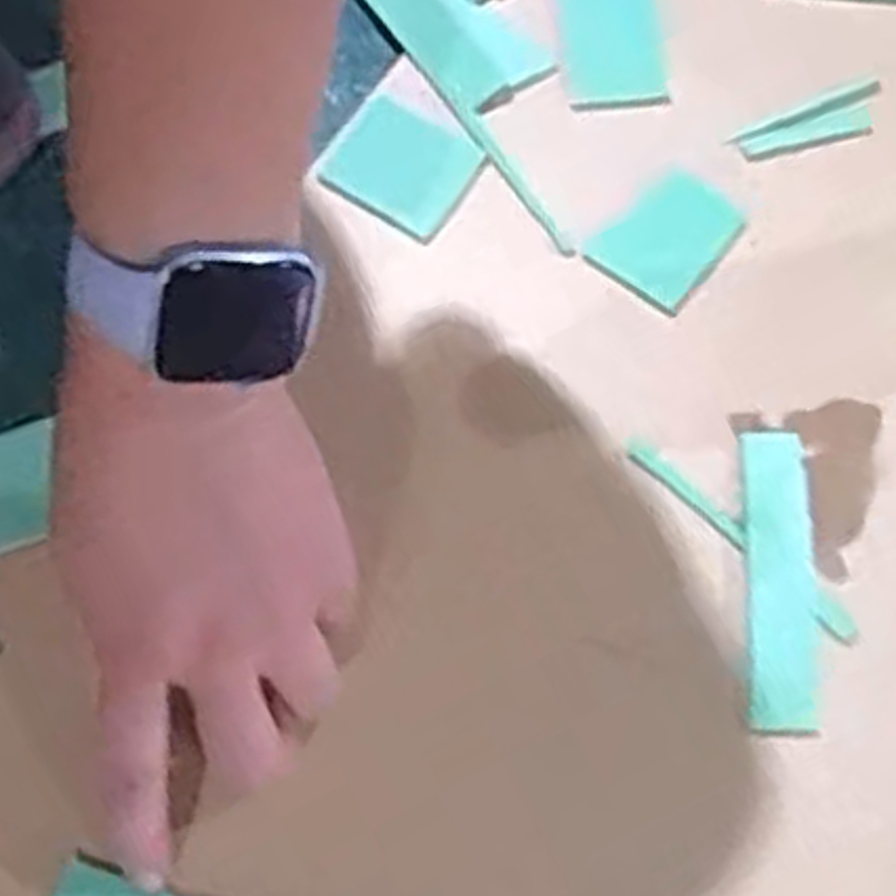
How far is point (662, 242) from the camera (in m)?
0.501
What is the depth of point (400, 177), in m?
0.501
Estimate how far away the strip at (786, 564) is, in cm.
45.9
